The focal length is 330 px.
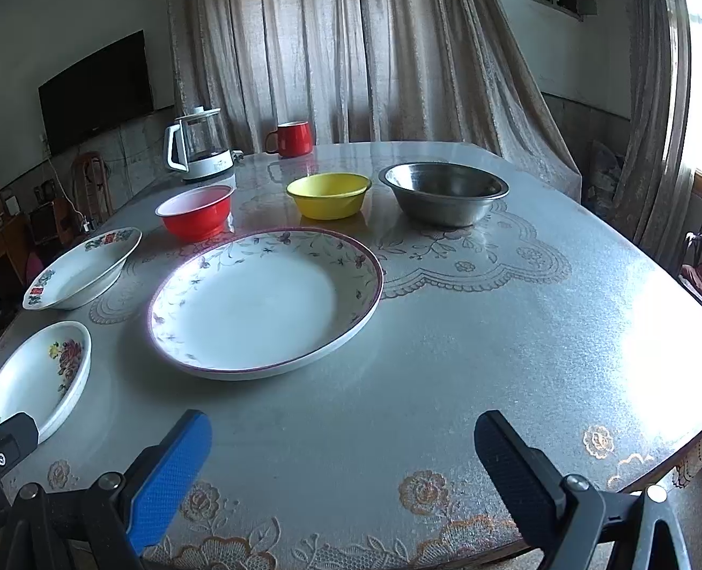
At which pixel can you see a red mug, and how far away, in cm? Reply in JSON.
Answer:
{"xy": [292, 138], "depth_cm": 76.8}

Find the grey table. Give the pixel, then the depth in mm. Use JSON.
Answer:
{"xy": [537, 327], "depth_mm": 249}

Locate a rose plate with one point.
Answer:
(38, 376)

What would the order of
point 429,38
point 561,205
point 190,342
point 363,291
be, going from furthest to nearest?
point 429,38 > point 561,205 > point 363,291 > point 190,342

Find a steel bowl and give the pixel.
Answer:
[444,192]

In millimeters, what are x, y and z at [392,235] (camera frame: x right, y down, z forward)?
(51, -61, 395)

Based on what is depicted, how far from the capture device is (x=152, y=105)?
1616 mm

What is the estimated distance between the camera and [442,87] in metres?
1.614

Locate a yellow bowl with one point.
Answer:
(329, 194)

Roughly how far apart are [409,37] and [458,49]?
280 mm

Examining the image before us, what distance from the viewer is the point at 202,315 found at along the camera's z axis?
0.899 feet

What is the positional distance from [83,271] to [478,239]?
55.3 centimetres

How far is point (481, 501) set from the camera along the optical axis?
13.9cm

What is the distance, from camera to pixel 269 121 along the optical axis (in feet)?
5.797

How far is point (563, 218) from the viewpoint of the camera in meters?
0.449

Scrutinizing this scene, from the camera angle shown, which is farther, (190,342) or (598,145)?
(598,145)

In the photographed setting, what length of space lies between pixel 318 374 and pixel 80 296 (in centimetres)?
31.4

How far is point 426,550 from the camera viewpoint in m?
0.120

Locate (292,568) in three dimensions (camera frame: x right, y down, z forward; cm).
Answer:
(-2.8, 13.7, 11.4)

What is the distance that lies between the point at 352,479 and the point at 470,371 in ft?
0.368

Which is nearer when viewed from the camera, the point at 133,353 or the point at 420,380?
the point at 420,380

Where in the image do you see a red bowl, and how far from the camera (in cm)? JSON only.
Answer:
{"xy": [197, 212], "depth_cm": 37.6}

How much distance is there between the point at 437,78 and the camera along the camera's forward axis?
1.593 meters
